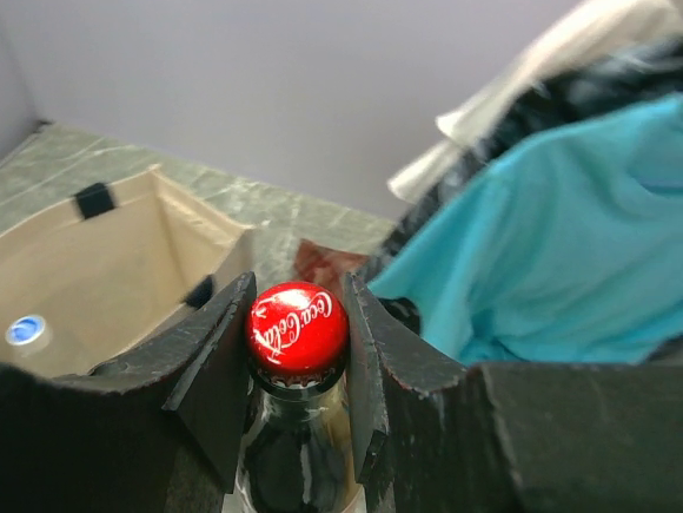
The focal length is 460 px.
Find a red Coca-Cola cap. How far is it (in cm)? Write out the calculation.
Position in the image: (297, 327)
Edges: (297, 282), (297, 383)
Size in pixels = 383 - 282 = 101 px
Physical size ≈ 2.7 cm
Distance = focal length × physical size / size in pixels = 460 × 2.7 / 101 = 12.3 cm
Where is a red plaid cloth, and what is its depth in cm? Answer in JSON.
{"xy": [323, 265], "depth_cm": 72.1}
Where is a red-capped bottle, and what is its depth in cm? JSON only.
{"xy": [294, 462], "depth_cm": 13.5}
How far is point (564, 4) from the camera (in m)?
0.521
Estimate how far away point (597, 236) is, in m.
0.414
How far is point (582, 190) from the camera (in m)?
0.369
